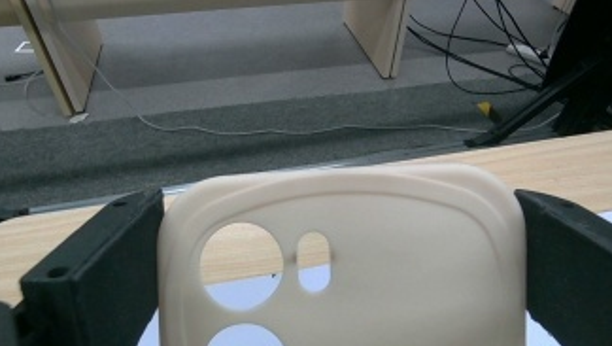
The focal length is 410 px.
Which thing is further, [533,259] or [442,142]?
[442,142]

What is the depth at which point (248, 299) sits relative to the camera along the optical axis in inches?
8.83

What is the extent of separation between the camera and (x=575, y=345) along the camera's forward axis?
0.079 metres

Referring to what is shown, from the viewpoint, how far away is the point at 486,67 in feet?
5.689

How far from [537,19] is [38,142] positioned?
2242mm

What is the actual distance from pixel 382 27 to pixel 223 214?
164.6cm

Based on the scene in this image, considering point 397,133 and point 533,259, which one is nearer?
point 533,259

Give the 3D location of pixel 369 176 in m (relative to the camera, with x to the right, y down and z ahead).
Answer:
(0.013, 0.001, 0.088)

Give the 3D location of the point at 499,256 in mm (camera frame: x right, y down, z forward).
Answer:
(42, 18, 89)

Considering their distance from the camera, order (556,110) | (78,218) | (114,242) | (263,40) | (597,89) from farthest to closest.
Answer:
(263,40) → (556,110) → (597,89) → (78,218) → (114,242)

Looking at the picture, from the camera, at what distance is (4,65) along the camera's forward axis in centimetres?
171.7

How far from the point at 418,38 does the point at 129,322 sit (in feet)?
6.738

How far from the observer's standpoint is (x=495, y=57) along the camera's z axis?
1.805 meters

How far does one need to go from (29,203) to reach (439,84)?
1491 mm

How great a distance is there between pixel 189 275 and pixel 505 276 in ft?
0.224

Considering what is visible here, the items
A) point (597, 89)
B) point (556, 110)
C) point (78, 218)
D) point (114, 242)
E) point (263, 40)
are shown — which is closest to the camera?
point (114, 242)

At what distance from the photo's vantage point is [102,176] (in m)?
1.256

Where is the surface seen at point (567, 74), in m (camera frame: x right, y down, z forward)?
(0.779, -0.292, 1.227)

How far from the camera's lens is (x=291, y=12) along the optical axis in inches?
85.01

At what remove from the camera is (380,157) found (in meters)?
1.330

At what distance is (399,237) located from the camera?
88mm

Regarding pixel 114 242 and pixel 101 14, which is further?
pixel 101 14

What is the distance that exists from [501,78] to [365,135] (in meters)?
0.695
